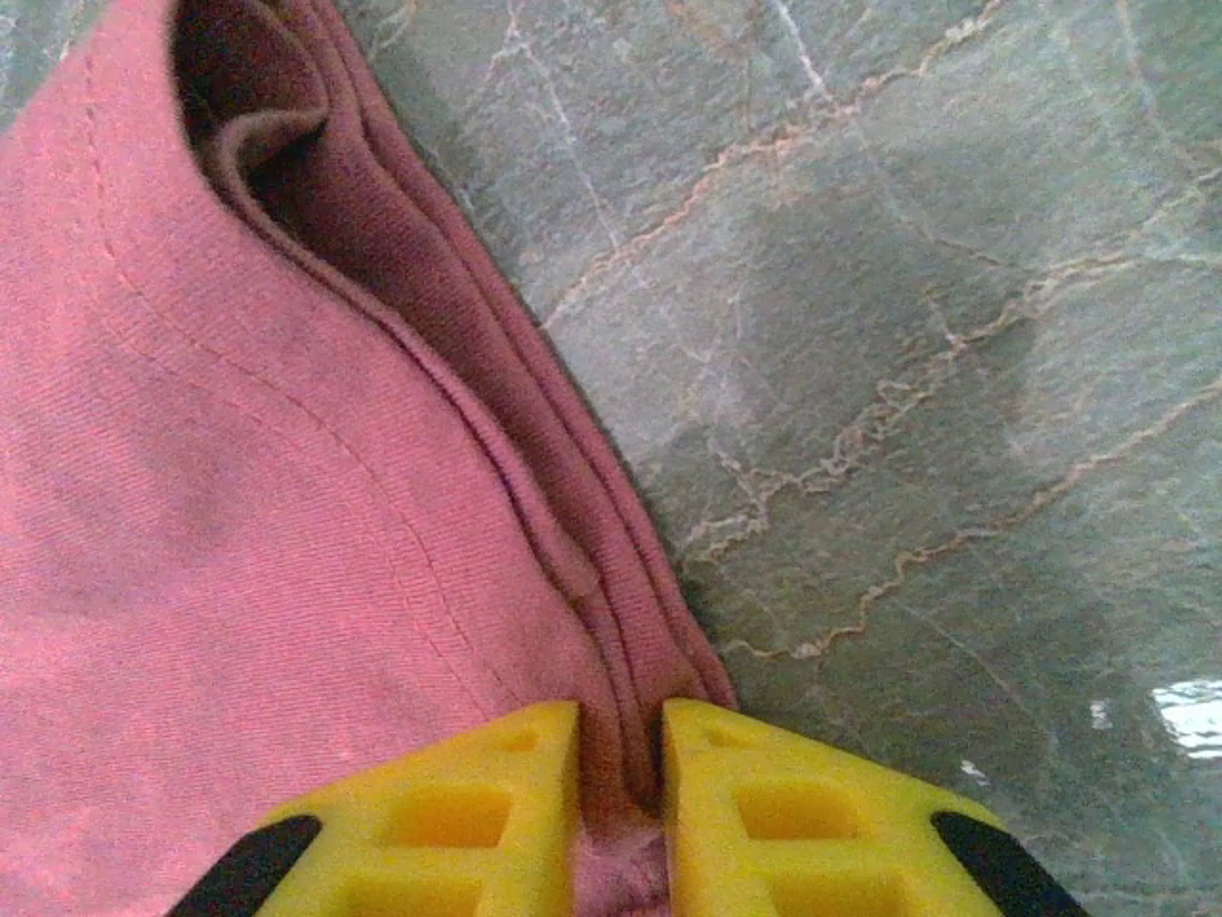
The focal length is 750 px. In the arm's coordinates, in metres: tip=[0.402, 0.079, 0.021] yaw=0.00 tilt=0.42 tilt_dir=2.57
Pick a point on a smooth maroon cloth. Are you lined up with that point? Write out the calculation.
Smooth maroon cloth: pixel (325, 524)
Where the gripper would land: (621, 733)
Gap right in the image ≈ -0.041 m
Gap up in the image ≈ 0.023 m
Image right, in the arm's axes = (cos(yaw), sin(yaw)) = (cos(0.00), sin(0.00)) = (1.000, 0.000)
Image up, in the arm's axes = (-sin(yaw), cos(yaw)) = (0.000, 1.000)
Move = gap right · image right + gap up · image up = -0.041 · (1.000, 0.000) + 0.023 · (0.000, 1.000) = (-0.041, 0.023) m
Goal = tip + move = (0.402, 0.079) + (-0.041, 0.023) = (0.361, 0.102) m
Length of the move = √((-0.041)² + 0.023²) = 0.047 m
Lined up (within 0.02 m)? 0.047 ≥ 0.02, so no
